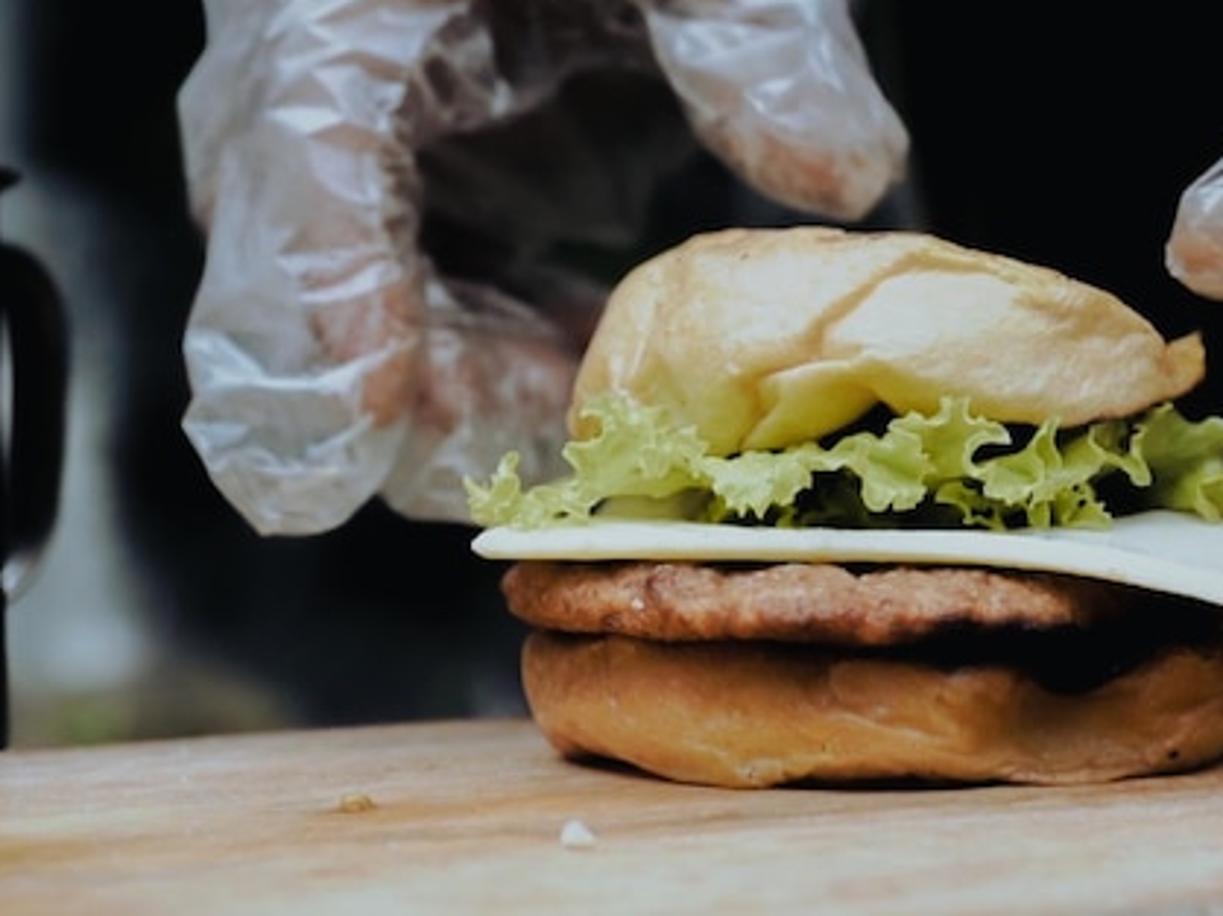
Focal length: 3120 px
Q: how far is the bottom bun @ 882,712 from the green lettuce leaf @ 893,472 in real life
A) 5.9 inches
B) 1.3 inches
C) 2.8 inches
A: B
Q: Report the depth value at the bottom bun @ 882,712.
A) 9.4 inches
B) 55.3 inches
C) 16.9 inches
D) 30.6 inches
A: C
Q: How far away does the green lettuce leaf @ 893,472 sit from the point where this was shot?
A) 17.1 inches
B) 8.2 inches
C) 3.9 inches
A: A
